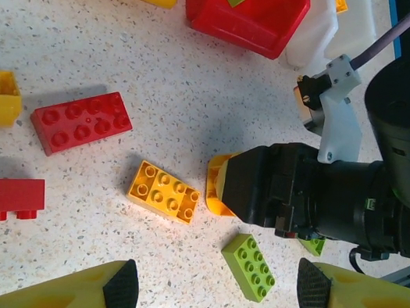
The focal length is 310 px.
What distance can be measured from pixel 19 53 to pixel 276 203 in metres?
0.215

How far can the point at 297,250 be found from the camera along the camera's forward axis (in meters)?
0.381

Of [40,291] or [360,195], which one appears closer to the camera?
[40,291]

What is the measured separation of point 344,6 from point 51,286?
496 millimetres

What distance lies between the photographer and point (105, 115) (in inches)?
9.28

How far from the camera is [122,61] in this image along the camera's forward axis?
0.271 metres

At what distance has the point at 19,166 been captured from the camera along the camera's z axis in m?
0.212

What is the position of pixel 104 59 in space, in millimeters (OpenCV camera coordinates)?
(-85, -79, 261)

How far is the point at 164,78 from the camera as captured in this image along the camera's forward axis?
0.971 ft

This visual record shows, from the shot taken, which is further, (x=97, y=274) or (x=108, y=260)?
(x=108, y=260)

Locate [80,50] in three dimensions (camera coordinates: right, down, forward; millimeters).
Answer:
(-101, -83, 250)

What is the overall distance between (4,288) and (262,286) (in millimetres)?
226

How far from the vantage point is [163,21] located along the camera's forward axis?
0.999 feet

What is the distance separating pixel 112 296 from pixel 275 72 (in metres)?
0.379

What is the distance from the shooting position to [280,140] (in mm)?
390

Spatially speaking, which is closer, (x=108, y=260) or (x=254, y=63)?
(x=108, y=260)

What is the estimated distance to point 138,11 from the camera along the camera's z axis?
0.289 meters
